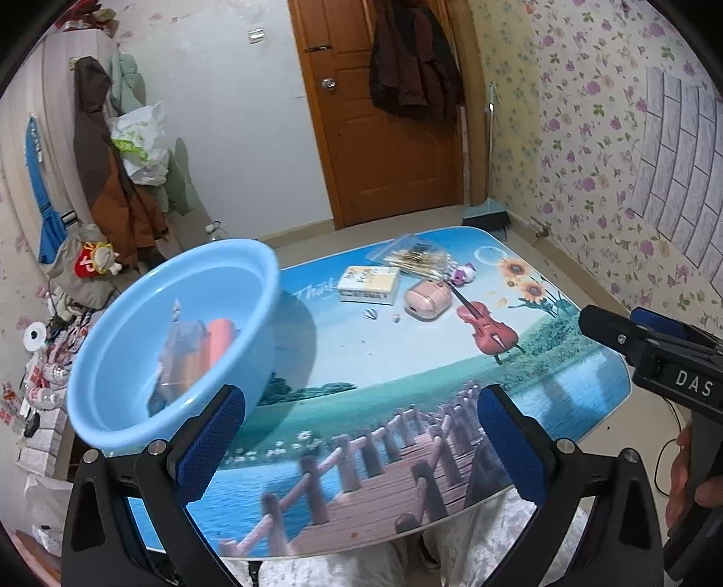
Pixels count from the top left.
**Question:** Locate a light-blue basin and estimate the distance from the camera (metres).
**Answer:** (267, 289), 0.191 metres

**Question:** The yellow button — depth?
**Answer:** no yellow button in this image

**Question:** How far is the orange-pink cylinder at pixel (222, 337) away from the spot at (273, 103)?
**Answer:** 1.429 metres

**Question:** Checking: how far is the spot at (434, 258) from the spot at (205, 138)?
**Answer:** 1.495 metres

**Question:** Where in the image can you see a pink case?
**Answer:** (427, 298)

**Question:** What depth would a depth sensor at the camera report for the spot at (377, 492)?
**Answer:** 0.161 metres

